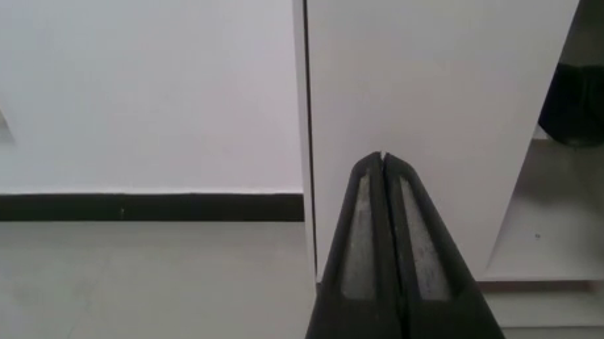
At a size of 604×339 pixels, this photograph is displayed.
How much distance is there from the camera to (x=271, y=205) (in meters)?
0.788

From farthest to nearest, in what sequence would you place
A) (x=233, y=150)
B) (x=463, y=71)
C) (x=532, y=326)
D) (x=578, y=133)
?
(x=233, y=150) > (x=532, y=326) > (x=578, y=133) > (x=463, y=71)

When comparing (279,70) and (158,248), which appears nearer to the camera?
(279,70)

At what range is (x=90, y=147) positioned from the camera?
0.747 m

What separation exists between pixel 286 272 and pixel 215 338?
0.493 feet

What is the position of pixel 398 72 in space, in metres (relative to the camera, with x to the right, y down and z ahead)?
(0.082, -0.082, 0.364)

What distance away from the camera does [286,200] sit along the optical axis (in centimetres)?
77.8

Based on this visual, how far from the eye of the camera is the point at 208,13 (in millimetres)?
598

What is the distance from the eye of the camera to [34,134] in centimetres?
73.8

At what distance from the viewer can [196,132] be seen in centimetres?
71.4

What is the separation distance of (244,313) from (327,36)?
473 mm

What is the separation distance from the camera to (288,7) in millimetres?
583

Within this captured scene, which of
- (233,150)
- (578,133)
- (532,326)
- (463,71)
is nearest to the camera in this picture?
(463,71)

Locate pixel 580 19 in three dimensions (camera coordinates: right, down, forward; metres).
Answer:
(0.387, -0.210, 0.566)

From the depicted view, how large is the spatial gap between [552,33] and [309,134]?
0.223 m

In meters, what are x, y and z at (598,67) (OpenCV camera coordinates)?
(0.385, -0.134, 0.527)

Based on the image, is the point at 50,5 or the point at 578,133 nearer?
the point at 578,133

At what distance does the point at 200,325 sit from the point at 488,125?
50.5 cm

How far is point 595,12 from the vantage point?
560mm

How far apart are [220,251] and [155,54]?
0.337m

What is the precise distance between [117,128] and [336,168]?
0.442 m

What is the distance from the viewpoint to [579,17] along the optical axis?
22.23 inches

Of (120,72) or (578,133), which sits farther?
(120,72)
